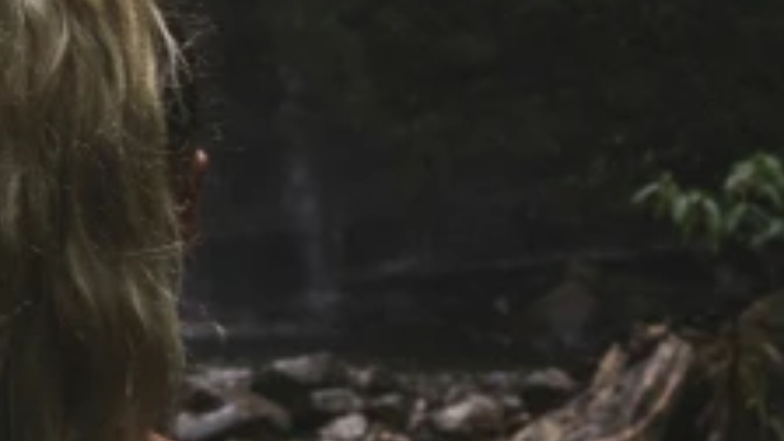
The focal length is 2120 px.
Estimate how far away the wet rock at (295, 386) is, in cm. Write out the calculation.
Edges: (251, 389), (352, 389)
True size ≈ 36.2 cm
Size in pixels = 352 - 251 = 101 px
Depth = focal length × true size / size in pixels = 2120 × 36.2 / 101 = 759.8 cm
